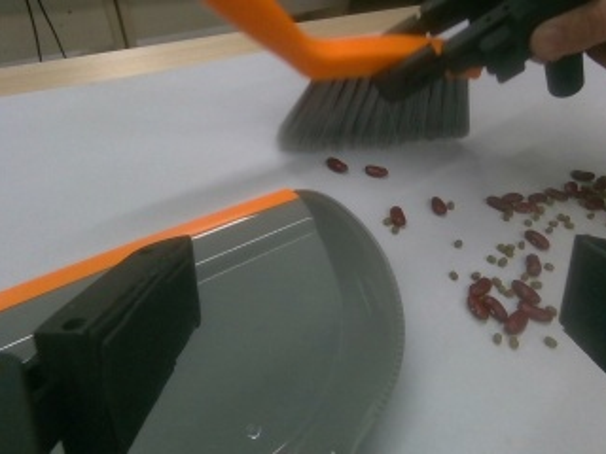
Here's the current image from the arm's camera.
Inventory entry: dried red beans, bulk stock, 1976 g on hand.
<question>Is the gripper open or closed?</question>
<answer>The gripper is open, with its two dark jaws spread apart.</answer>
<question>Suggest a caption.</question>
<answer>Sweeping up spilled beans</answer>
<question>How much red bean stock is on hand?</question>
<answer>The inventory lists 1976 g of dried red beans on hand.</answer>
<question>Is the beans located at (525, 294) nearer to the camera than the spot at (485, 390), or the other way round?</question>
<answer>spot at (485, 390)</answer>
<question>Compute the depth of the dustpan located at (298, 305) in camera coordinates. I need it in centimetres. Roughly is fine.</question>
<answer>20</answer>
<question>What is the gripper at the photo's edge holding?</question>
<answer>It doesn't appear to be holding anything between its jaws.</answer>
